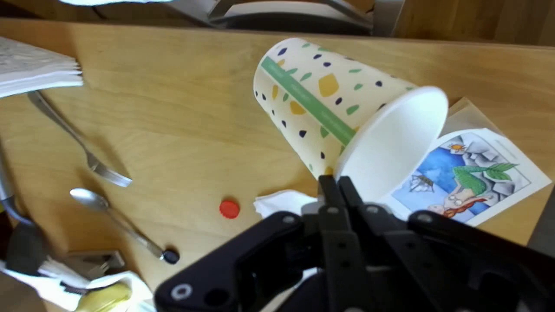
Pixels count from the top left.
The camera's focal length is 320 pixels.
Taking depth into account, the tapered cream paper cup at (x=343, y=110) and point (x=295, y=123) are 3.5 centimetres apart.
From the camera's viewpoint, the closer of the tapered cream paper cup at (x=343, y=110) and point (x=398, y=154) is the tapered cream paper cup at (x=343, y=110).
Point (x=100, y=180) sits 54.6 centimetres from the camera.
